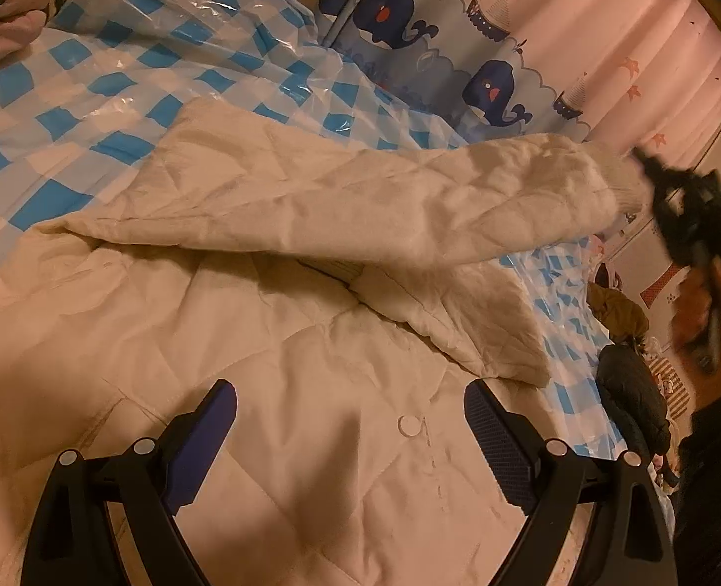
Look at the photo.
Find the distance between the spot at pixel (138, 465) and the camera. Estimated at 5.6 cm.
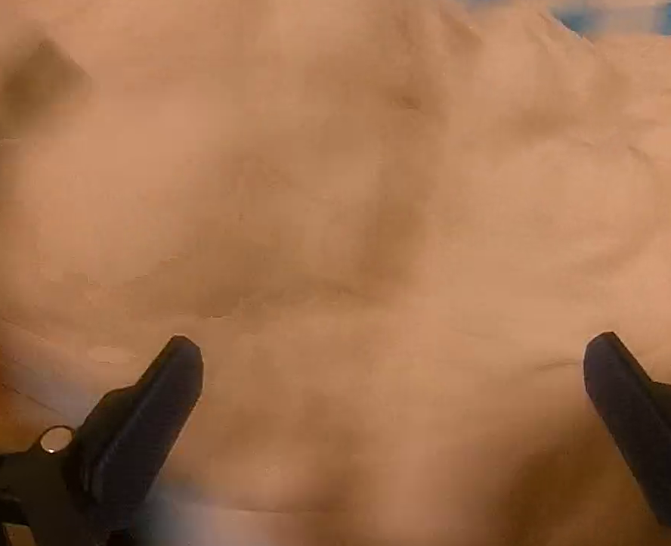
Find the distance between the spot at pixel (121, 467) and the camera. Estimated at 7.5 cm.
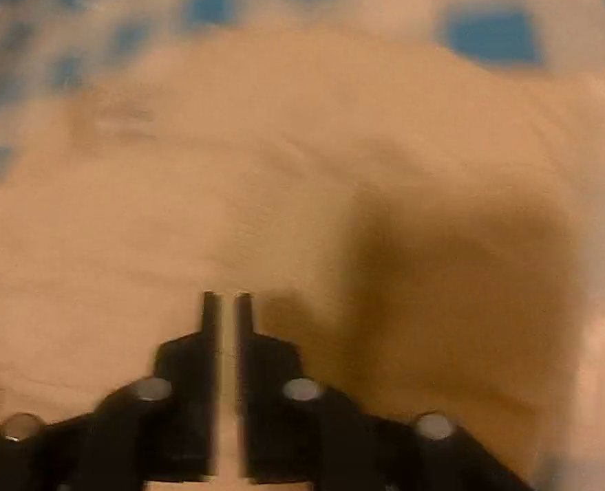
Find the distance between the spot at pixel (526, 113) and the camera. Estimated at 18.7 cm.
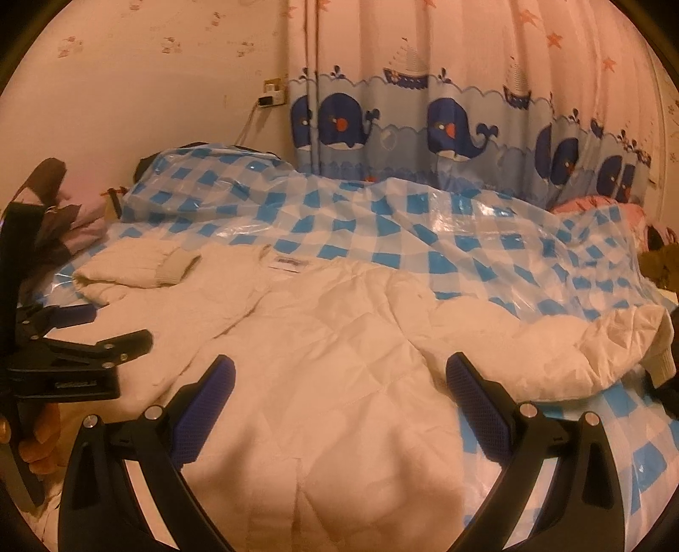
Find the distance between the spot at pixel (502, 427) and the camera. Estimated at 6.1 cm.
